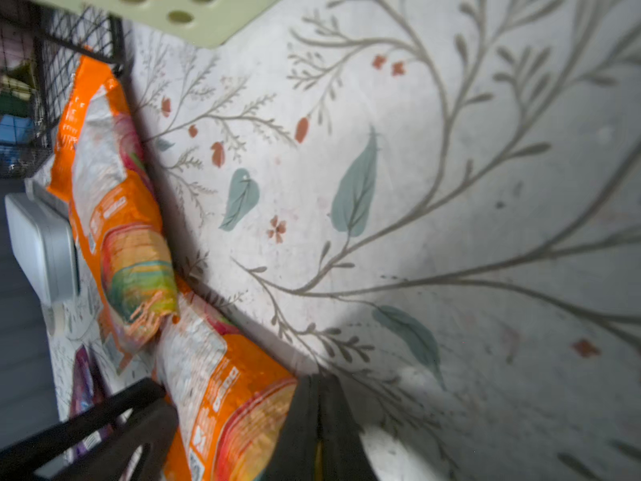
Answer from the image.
(1) I'd like to know the distance between pixel column 298, row 47 and pixel column 373, row 435. In centimeters, please. Leave out the unit.
Solution: 13.6
(2) what depth is pixel column 373, row 435 at
In centimeters, please. Leave out the unit.
Solution: 10.0
(3) Pixel column 219, row 71 closer than 20cm to the lens? Answer yes or no.
Solution: yes
